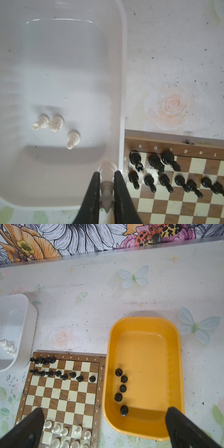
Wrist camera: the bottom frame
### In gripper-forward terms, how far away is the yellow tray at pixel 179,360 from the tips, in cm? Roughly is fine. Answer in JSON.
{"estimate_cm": 16}

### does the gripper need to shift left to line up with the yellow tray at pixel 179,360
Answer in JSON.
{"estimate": false}

